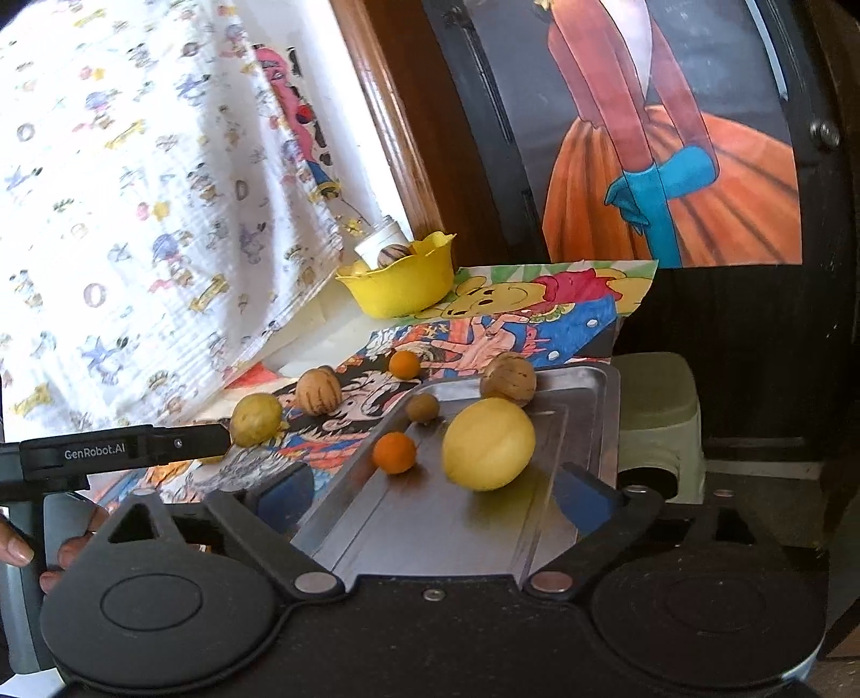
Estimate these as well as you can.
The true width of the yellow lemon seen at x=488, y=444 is 2.1 inches.
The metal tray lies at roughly 9.9 inches from the camera.
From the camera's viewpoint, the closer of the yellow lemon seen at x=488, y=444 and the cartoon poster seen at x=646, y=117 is the yellow lemon.
